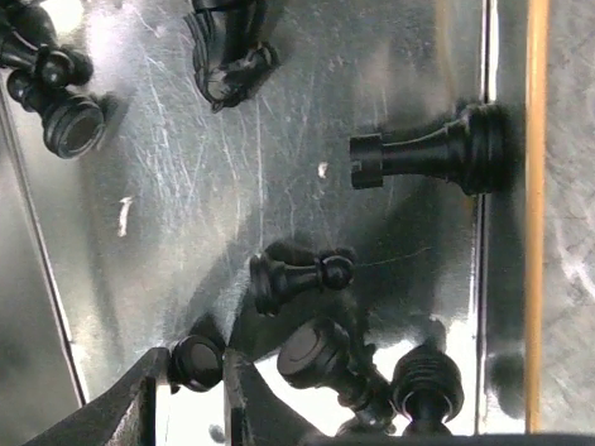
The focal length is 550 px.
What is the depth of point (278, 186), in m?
0.132
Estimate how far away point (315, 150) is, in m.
0.126
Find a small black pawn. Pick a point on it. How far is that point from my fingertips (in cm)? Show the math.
Where the fingertips would meet: at (197, 363), depth ≈ 14.9 cm
Small black pawn: at (281, 281), depth ≈ 13.1 cm
Forward = object depth - fingertip depth = 13.1 - 14.9 = -1.8 cm
Right of the fingertips ≈ 2.1 cm
Down from the fingertips ≈ -2.2 cm
Total distance = √(forward² + right² + down²) = √((-1.8)² + 2.1² + (-2.2)²) = 3.5 cm
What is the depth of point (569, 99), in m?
0.109
